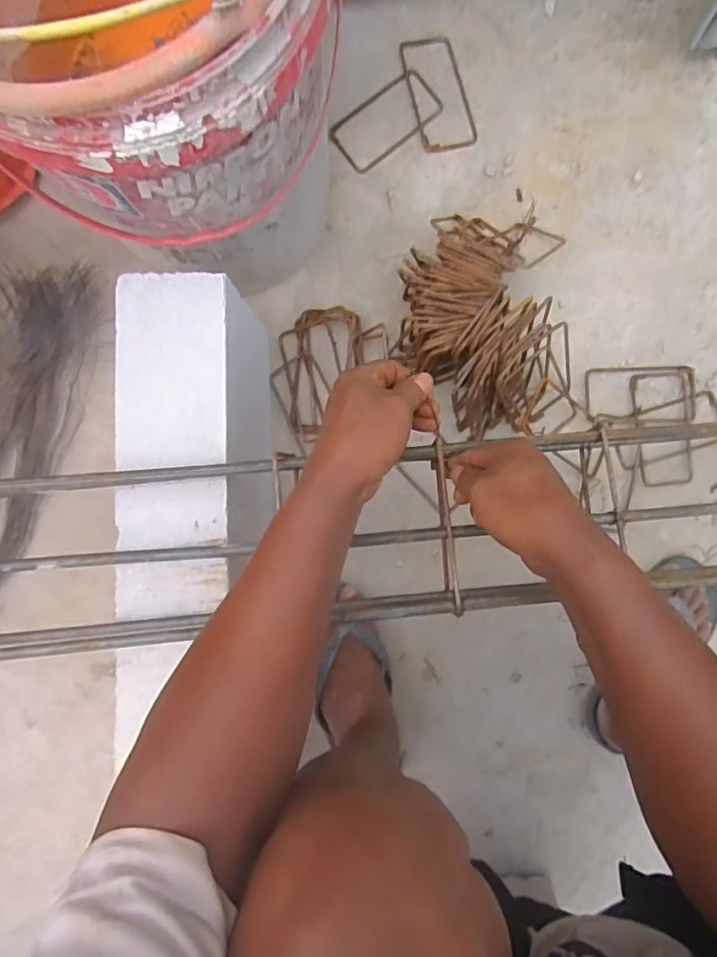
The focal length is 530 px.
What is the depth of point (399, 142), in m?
0.714
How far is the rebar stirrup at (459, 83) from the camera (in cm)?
72.0
